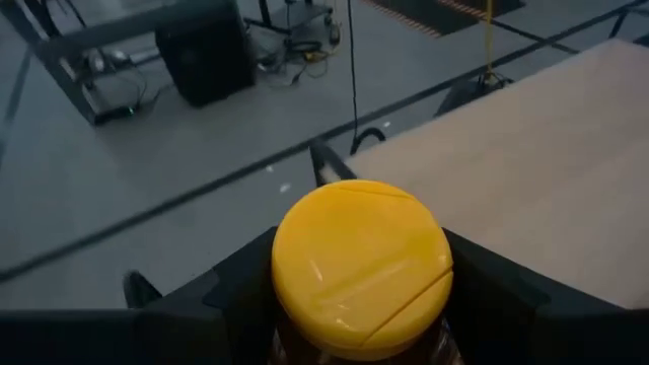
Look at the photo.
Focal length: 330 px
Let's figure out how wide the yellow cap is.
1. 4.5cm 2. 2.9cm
1.
